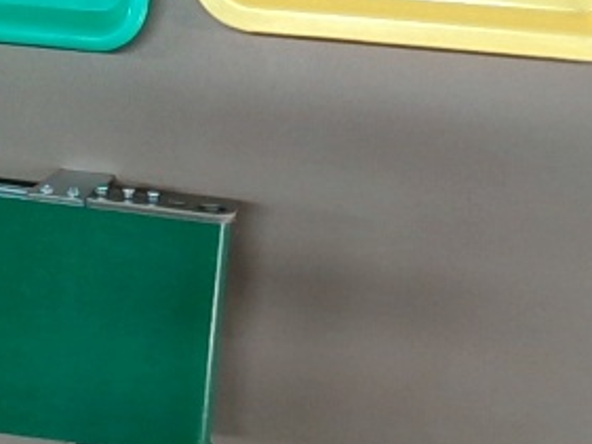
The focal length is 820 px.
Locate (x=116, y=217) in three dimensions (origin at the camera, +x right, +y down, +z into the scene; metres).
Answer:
(-0.099, -0.002, 0.455)

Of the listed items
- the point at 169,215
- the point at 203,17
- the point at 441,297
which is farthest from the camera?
the point at 441,297

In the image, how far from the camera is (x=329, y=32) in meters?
0.463

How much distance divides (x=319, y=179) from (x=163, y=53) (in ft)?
0.398

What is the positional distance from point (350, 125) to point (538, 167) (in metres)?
0.118

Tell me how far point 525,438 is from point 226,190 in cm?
26.3

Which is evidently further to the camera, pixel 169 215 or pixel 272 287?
pixel 272 287

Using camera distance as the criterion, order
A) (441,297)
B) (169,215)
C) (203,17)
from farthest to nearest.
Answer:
1. (441,297)
2. (203,17)
3. (169,215)

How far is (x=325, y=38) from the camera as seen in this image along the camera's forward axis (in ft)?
1.581

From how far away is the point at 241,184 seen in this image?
0.513m

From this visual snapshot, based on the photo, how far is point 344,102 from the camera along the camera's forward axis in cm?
49.5

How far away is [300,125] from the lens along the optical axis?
1.641ft

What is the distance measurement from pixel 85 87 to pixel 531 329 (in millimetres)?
321

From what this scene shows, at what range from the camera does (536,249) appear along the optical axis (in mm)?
511

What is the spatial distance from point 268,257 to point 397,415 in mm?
141

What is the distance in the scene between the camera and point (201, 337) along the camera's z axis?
476 mm

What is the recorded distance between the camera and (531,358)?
20.93 inches

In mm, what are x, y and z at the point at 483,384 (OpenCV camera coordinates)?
(125, 108, 538)

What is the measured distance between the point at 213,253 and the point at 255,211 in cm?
6.5

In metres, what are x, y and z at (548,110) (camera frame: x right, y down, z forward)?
(0.152, -0.067, 0.488)

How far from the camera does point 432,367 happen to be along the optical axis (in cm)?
53.8

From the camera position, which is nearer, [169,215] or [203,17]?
[169,215]
